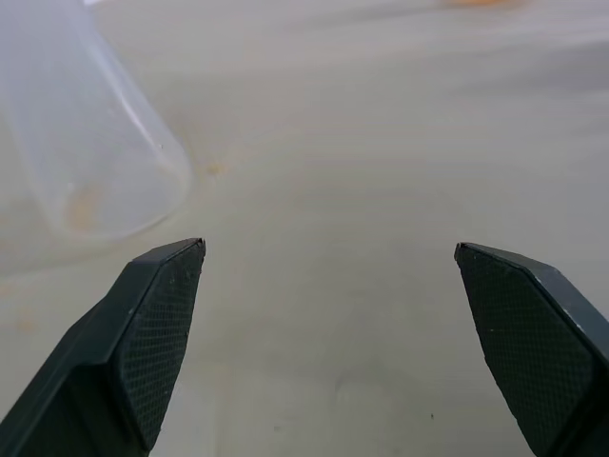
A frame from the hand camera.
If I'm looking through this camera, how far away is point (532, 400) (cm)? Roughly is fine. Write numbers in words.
seven centimetres
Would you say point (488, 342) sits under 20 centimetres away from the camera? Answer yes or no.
yes
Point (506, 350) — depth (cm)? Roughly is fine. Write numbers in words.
eight centimetres
